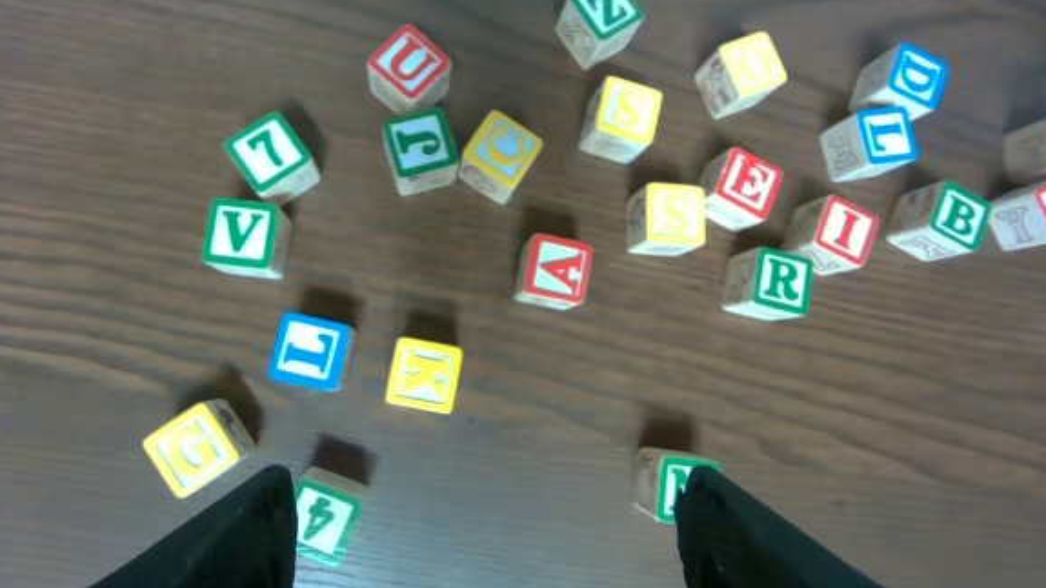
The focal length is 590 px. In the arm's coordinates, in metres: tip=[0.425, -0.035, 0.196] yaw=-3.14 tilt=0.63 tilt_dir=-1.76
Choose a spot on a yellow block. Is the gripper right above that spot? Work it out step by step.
Yellow block: at (428, 363)
Spot straight below the gripper: (423, 423)
Gap right in the image ≈ 0.000 m
Gap up in the image ≈ 0.029 m
Image right, in the arm's axes = (cos(yaw), sin(yaw)) = (cos(-3.14), sin(-3.14)) = (-1.000, -0.002)
Image up, in the arm's axes = (-sin(yaw), cos(yaw)) = (0.002, -1.000)
Move = gap right × image right + gap up × image up = 0.000 × (-1.000, -0.002) + 0.029 × (0.002, -1.000) = (0.000, -0.029) m
Target = tip + move = (0.425, -0.035) + (0.000, -0.029) = (0.425, -0.064) m
Length of the move = √(0.000² + (-0.029)²) = 0.029 m
Lined up (within 0.02 m)? 0.029 ≥ 0.02, so no
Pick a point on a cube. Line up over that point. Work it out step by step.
Cube: at (937, 226)
Spot straight below the gripper: (423, 423)
Gap right in the image ≈ 0.263 m
Gap up in the image ≈ 0.105 m
Image right, in the arm's axes = (cos(yaw), sin(yaw)) = (cos(-3.14), sin(-3.14)) = (-1.000, -0.002)
Image up, in the arm's axes = (-sin(yaw), cos(yaw)) = (0.002, -1.000)
Move = gap right × image right + gap up × image up = 0.263 × (-1.000, -0.002) + 0.105 × (0.002, -1.000) = (-0.263, -0.106) m
Target = tip + move = (0.425, -0.035) + (-0.263, -0.106) = (0.162, -0.141) m
Length of the move = √((-0.263)² + (-0.106)²) = 0.284 m
Already lined up (within 0.02 m)? 0.284 ≥ 0.02, so no
